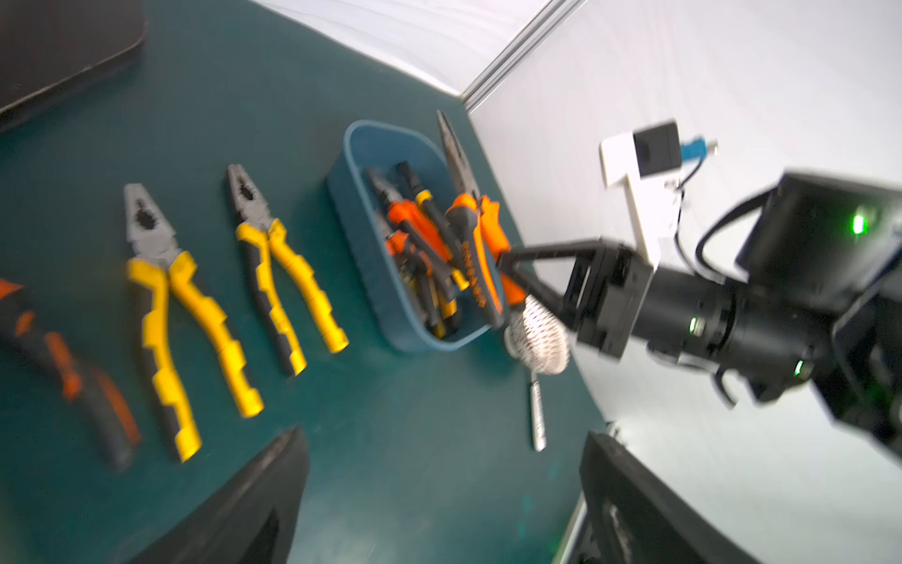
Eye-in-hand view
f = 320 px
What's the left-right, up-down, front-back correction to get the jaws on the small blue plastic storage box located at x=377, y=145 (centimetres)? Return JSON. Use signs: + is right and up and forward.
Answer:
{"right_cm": -8.1, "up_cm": 4.4, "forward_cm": 33.7}
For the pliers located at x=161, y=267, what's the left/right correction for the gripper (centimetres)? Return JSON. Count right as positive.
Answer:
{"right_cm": -19.0}
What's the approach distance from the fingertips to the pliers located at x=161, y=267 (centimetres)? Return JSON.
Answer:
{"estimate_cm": 12.7}
